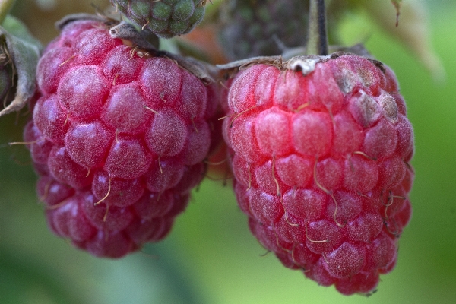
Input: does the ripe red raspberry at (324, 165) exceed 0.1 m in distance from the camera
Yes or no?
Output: no
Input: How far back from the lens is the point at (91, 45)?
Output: about 0.084 m
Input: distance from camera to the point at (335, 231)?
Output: about 0.080 m
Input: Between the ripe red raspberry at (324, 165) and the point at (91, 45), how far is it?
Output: about 0.027 m
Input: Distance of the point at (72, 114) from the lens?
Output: about 0.082 m
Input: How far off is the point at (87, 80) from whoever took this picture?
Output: about 0.082 m
